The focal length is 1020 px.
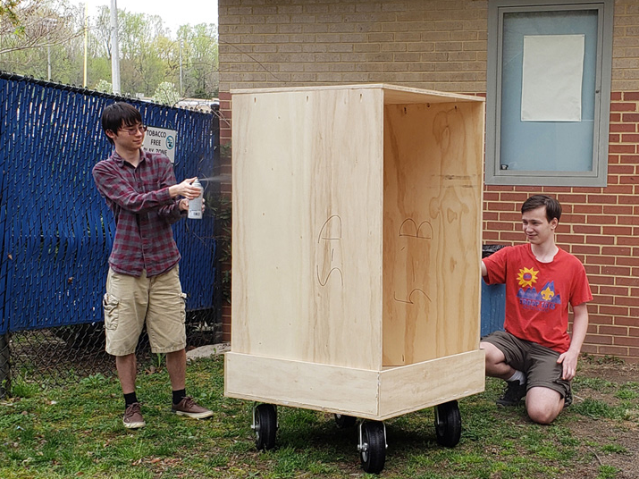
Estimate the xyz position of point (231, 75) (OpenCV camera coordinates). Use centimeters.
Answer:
(-77, -145, 917)

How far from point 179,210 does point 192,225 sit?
2.64 metres

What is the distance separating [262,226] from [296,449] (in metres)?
1.24

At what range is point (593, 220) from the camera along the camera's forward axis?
805 cm

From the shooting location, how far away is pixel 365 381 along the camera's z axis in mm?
4901

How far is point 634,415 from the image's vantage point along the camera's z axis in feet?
20.5

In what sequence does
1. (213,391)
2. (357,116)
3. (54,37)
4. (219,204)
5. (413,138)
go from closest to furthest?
1. (357,116)
2. (413,138)
3. (213,391)
4. (219,204)
5. (54,37)

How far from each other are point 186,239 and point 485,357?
3.27m

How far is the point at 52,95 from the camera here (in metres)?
7.03

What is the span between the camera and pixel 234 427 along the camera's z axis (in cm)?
598

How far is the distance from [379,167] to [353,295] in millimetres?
640

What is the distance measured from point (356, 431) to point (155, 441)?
3.69ft

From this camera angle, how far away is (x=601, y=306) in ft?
26.6

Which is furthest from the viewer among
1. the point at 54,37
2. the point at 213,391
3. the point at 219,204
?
the point at 54,37

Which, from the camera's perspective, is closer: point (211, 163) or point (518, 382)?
point (518, 382)

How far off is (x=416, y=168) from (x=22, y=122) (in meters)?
2.69

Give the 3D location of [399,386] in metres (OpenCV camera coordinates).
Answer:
(0.39, 0.72, 4.97)

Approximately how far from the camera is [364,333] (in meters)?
4.93

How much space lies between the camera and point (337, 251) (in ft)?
16.4

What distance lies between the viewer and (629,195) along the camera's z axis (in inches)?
311

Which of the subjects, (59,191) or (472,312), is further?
(59,191)

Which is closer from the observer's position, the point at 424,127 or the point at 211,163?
the point at 424,127

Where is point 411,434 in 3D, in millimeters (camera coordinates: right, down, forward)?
(529, 1124, 5791)
